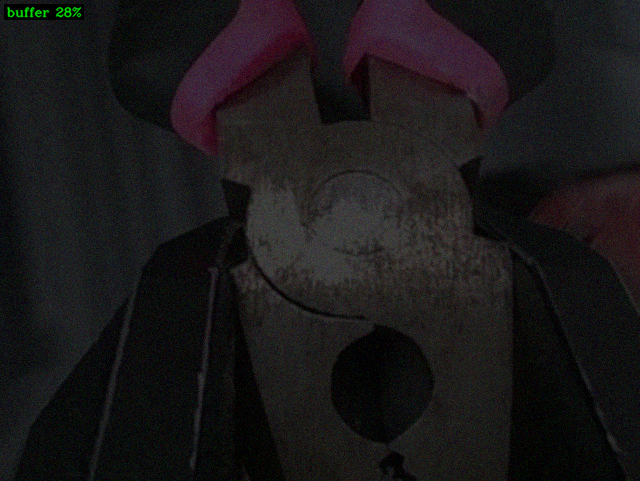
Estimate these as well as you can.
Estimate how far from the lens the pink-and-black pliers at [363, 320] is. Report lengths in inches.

3.0 inches

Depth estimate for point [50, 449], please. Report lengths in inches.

2.4 inches

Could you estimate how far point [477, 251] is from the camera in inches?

3.1 inches

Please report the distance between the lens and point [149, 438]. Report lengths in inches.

2.4 inches

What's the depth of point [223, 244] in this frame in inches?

3.3 inches

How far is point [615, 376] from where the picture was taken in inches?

2.5 inches

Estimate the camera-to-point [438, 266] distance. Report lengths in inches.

3.1 inches

